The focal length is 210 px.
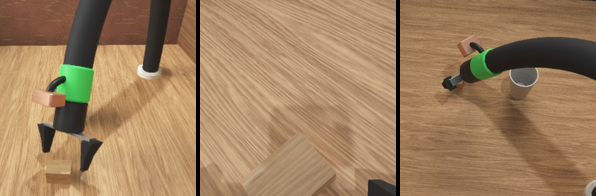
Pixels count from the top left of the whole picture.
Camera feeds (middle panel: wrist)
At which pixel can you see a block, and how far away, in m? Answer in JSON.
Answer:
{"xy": [288, 178], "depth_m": 0.134}

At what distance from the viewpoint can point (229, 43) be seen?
0.24 m

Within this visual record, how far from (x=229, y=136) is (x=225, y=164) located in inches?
0.98

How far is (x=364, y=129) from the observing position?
0.577 feet

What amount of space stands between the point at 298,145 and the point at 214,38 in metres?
0.18

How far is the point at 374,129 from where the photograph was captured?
0.573 ft

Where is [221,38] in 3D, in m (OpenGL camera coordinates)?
(-0.091, 0.071, -0.244)

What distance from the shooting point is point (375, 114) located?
17.9 cm

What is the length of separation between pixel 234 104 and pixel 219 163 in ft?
0.18

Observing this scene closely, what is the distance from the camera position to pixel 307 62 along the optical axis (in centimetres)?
21.1

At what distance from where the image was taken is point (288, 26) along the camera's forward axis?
0.23 m

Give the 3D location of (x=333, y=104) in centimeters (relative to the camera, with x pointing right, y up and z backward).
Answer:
(3.1, -0.5, -18.8)

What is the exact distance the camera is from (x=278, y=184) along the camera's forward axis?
0.437 feet

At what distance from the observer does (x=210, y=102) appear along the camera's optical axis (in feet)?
0.69
